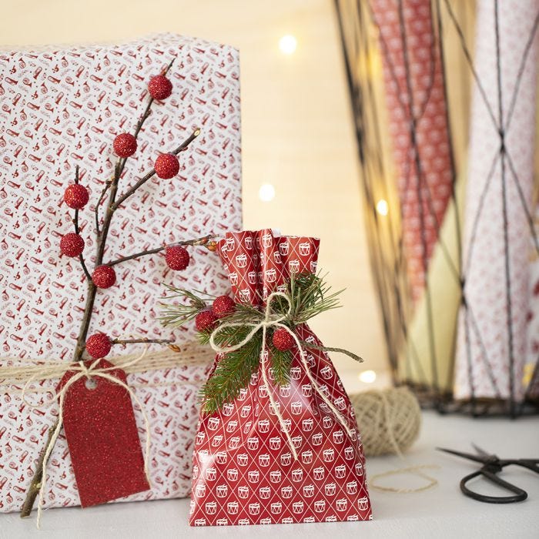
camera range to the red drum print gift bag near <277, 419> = 68.3 centimetres
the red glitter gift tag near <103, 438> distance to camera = 71.8 centimetres
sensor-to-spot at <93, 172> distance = 72.0 centimetres
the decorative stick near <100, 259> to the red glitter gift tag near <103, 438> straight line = 11.9 centimetres
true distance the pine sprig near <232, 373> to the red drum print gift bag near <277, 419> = 4.1 centimetres
